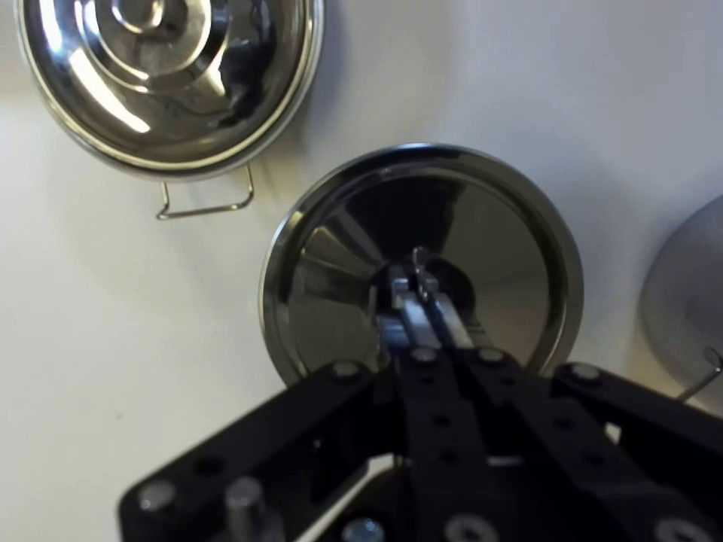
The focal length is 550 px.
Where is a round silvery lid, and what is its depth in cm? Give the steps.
Pixel: (173, 77)
Endpoints: (41, 89), (307, 89)
Size in the image = 307 - 41 = 266 px
Real size: about 8.7 cm
Distance from the camera = focal length * real size / size in the image = 550 * 8.7 / 266 = 18.0 cm
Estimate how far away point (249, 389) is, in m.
0.243
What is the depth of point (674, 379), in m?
0.213
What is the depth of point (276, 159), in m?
0.218
